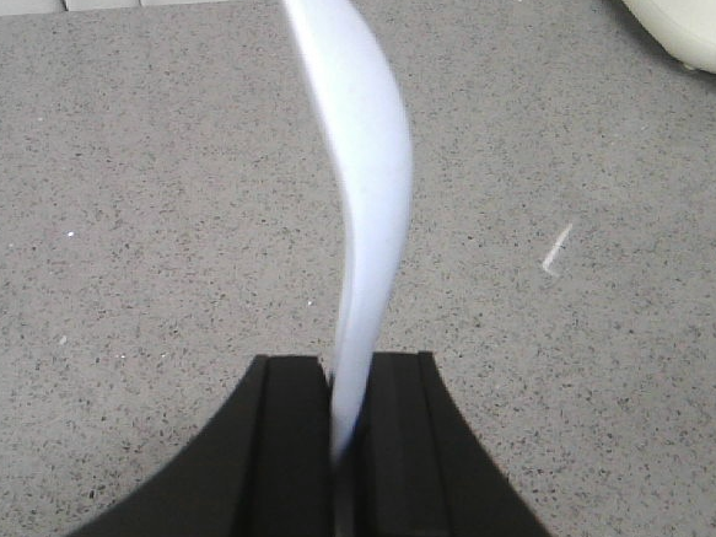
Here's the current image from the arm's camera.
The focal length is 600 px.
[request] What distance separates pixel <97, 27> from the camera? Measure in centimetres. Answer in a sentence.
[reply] The camera sees pixel <97, 27> at a depth of 49.4 centimetres.
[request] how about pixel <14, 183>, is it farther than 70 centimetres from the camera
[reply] No
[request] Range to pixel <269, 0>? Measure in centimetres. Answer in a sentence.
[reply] The camera sees pixel <269, 0> at a depth of 53.7 centimetres.
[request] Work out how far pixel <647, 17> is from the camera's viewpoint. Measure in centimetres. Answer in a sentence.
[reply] The range from the camera to pixel <647, 17> is 52.1 centimetres.
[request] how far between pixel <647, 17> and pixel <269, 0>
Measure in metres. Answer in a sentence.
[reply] Pixel <647, 17> and pixel <269, 0> are 0.328 metres apart.
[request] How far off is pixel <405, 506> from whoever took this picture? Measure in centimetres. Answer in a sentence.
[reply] Seen from the camera, pixel <405, 506> lies at a depth of 8.0 centimetres.
